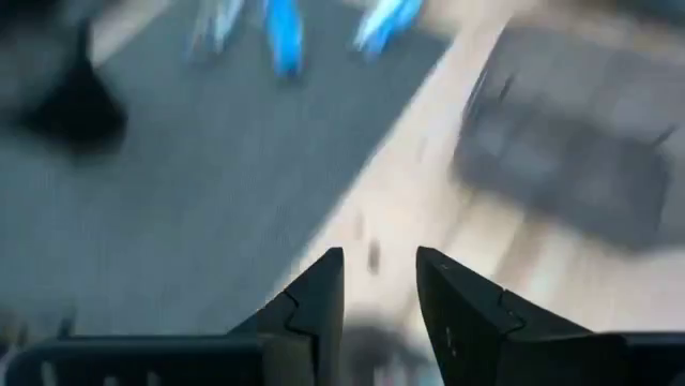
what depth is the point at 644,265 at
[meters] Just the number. 0.274
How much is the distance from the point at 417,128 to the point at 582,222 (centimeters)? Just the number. 16.3
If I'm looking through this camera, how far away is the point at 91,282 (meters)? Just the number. 0.301
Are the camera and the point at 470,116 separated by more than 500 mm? No.
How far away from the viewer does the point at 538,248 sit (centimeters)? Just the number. 28.5
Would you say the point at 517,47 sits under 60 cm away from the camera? Yes.
